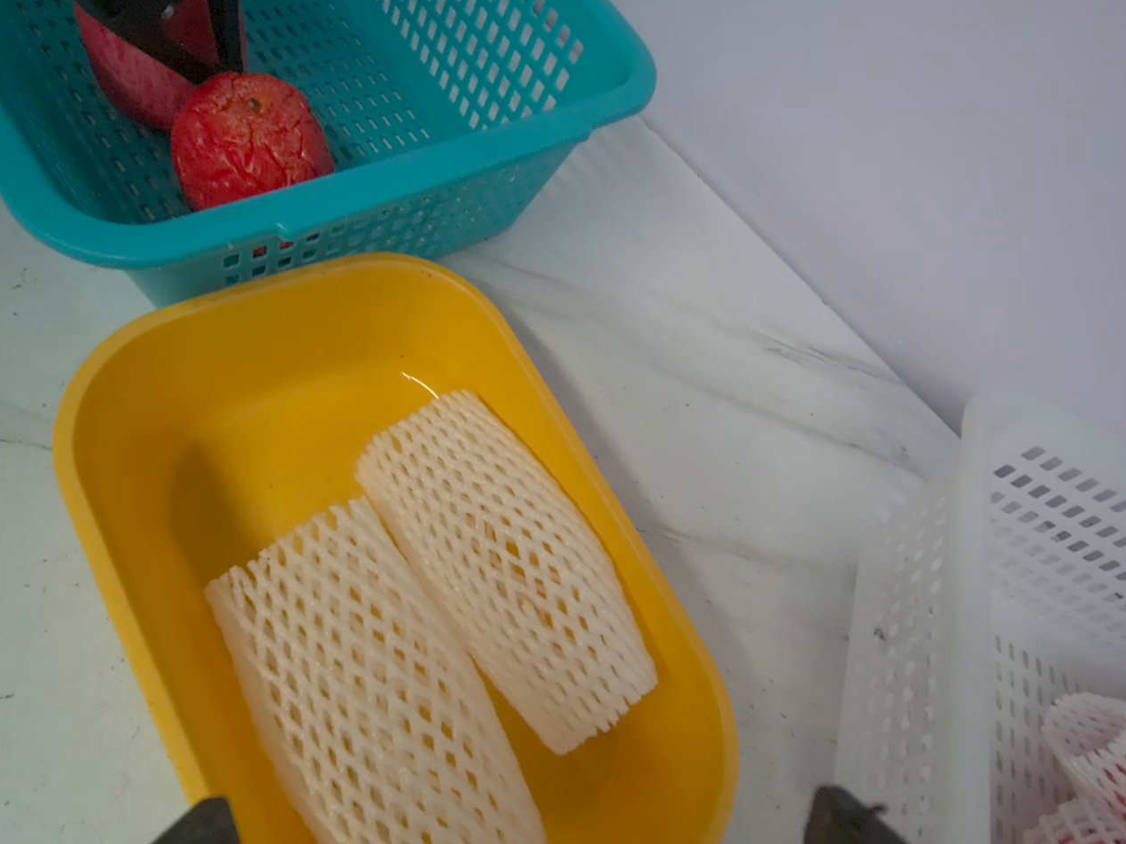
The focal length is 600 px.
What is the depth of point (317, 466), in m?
0.268
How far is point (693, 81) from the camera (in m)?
0.424
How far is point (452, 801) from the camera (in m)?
0.190
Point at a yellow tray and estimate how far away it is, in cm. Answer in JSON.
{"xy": [137, 444], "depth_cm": 22.3}
